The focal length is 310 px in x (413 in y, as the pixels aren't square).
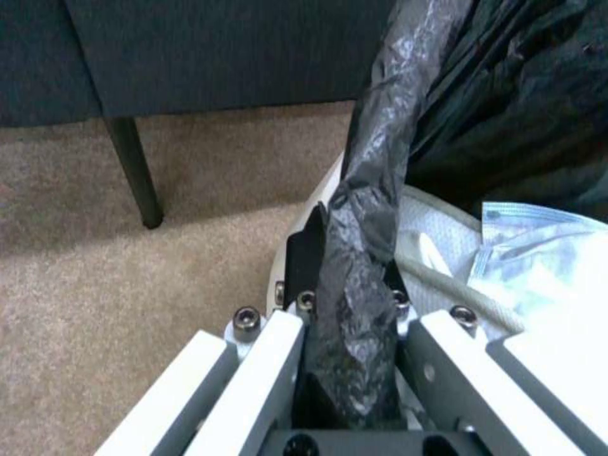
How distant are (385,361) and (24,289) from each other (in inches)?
17.19

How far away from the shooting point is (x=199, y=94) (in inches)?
9.70

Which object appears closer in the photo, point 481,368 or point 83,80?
point 481,368

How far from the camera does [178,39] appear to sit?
21.0cm

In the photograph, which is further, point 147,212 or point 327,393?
point 147,212

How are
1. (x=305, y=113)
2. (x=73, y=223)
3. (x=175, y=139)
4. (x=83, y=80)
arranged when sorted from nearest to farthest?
(x=83, y=80) < (x=73, y=223) < (x=175, y=139) < (x=305, y=113)

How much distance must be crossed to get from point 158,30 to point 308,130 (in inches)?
13.31

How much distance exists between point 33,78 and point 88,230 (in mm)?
224

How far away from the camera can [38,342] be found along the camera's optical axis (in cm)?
33.9

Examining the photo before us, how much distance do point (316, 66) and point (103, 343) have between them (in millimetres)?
328

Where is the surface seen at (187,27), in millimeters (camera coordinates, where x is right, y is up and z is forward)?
(-76, 98, 207)

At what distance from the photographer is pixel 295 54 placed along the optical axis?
0.808 feet

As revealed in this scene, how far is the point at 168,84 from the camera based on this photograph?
0.23 meters

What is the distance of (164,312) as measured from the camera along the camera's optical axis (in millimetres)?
379

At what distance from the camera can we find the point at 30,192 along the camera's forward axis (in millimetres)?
389

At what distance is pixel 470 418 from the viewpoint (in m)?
0.07

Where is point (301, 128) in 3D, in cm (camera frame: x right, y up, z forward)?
(-0.2, 12.1, 52.1)

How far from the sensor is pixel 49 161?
40.7 cm

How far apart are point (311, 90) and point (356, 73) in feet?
0.14

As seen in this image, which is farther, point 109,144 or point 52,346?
point 109,144

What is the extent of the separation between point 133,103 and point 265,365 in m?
0.22

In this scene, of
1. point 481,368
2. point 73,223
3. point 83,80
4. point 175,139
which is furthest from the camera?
point 175,139

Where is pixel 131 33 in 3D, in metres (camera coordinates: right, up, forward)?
(-0.110, 0.092, 0.199)
